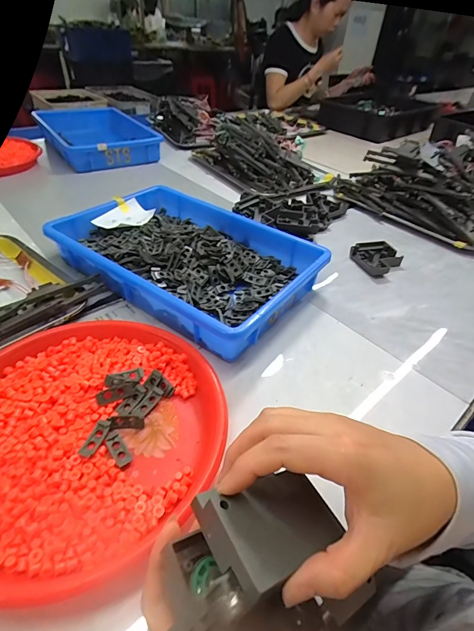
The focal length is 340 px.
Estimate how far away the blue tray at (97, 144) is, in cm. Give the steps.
Edges: (48, 142), (161, 136)
Actual span ≈ 31.7 cm
Span in the image = √((161 − 48)² + (142 − 136)²) = 113 px
Depth = focal length × actual span ÷ span in the image = 340 × 31.7 ÷ 113 = 95.4 cm
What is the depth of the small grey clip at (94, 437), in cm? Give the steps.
Edges: (109, 419), (84, 457)
Actual span ≈ 4.1 cm
Span in the image = √((109 − 84)² + (457 − 419)²) = 45 px
Depth = focal length × actual span ÷ span in the image = 340 × 4.1 ÷ 45 = 31.0 cm
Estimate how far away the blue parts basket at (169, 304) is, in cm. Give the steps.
Edges: (53, 219), (255, 343)
Actual span ≈ 35.8 cm
Span in the image = √((255 − 53)² + (343 − 219)²) = 237 px
Depth = focal length × actual span ÷ span in the image = 340 × 35.8 ÷ 237 = 51.4 cm
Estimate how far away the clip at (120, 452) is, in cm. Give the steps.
Edges: (109, 434), (127, 465)
Actual span ≈ 3.3 cm
Span in the image = √((127 − 109)² + (465 − 434)²) = 36 px
Depth = focal length × actual span ÷ span in the image = 340 × 3.3 ÷ 36 = 31.2 cm
